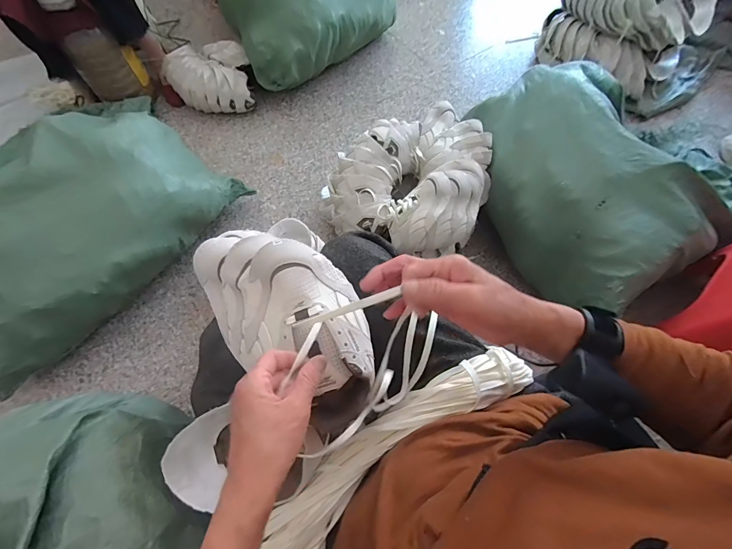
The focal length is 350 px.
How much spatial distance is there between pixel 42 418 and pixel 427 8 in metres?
1.845

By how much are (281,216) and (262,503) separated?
93.8 cm

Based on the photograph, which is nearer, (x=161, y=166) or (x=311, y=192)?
(x=161, y=166)

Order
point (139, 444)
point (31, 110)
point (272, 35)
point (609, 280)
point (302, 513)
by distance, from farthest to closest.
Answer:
point (31, 110)
point (272, 35)
point (609, 280)
point (139, 444)
point (302, 513)

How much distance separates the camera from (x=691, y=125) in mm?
1196

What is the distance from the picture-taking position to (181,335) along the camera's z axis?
3.103 feet

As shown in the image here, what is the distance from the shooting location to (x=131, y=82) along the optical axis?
1228 mm

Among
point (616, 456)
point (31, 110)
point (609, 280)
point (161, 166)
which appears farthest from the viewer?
point (31, 110)

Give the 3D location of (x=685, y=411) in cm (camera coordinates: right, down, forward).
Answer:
(25.4, 10.9, 27.9)

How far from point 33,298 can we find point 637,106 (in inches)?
73.04

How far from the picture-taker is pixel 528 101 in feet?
2.816

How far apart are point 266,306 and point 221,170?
94.3 centimetres

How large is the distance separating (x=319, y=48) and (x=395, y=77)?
1.120 ft

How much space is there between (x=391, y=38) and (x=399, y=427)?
1.531 meters

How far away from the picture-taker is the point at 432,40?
1413mm

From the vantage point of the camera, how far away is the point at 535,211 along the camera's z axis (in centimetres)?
79.3

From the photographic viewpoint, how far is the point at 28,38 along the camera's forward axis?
1.014 meters

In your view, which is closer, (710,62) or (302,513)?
(302,513)

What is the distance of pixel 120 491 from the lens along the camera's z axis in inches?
17.93

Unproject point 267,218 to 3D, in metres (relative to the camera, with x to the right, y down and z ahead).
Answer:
(-0.307, -0.174, 1.096)

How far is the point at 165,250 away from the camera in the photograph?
34.71 inches

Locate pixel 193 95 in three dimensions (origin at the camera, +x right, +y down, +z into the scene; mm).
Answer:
(-595, -616, 1211)

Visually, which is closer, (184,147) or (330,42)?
(184,147)
